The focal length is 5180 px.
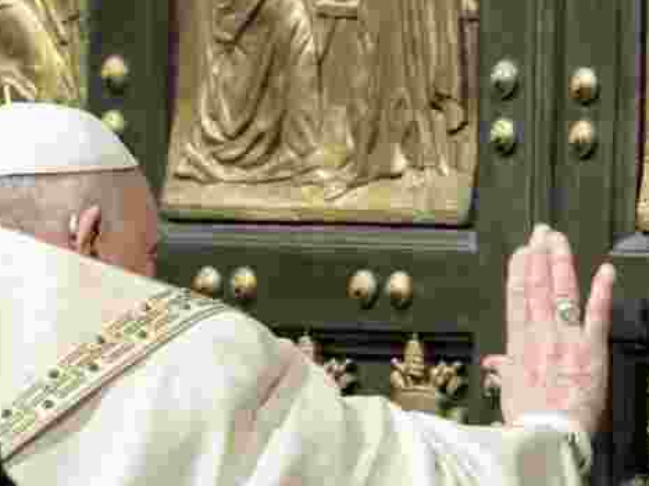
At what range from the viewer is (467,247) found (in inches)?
349

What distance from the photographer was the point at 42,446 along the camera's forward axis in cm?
711

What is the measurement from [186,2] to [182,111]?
0.67ft

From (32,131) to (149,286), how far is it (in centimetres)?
63

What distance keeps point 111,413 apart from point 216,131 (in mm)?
2114

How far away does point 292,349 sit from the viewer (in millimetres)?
7519

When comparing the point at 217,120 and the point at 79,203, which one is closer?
the point at 79,203

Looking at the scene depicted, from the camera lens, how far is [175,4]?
932 cm

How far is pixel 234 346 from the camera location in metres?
7.26

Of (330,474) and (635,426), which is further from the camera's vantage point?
(635,426)

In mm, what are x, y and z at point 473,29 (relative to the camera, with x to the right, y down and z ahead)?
(257, -368, 8935)

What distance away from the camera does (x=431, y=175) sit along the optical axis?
8.94 m

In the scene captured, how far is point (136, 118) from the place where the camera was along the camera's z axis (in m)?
9.30

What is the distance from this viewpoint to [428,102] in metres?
8.94

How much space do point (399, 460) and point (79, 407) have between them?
575mm

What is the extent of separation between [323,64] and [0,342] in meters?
1.96

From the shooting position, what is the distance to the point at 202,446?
23.4 ft

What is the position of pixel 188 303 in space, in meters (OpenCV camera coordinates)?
(-0.19, 0.09, 7.36)

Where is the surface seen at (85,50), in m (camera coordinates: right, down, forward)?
(-0.43, -0.35, 9.41)

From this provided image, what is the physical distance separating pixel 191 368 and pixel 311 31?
6.57ft
